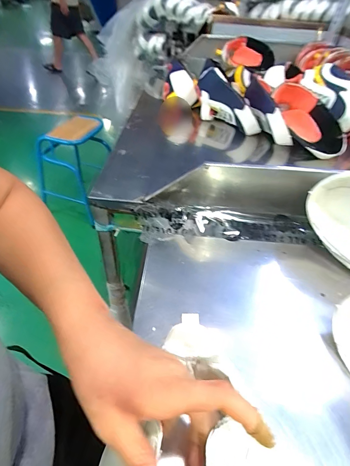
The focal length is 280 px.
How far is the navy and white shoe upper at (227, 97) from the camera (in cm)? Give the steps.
Endpoints: (206, 60), (259, 133)
Real size: about 24.6 cm
Apparent size = sqrt((259 - 206)^2 + (133 - 60)^2) = 90 px
Depth = focal length * real size / apparent size = 280 * 24.6 / 90 = 76.5 cm
